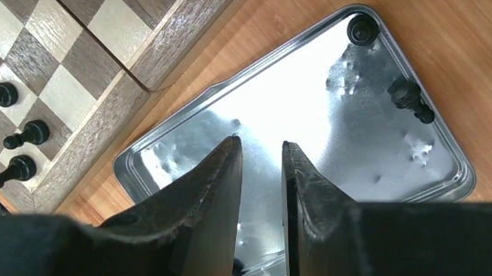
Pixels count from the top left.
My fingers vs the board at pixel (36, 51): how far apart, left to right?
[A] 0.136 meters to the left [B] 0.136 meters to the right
[A]
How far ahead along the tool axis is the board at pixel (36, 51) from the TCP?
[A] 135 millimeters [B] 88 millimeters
[B]
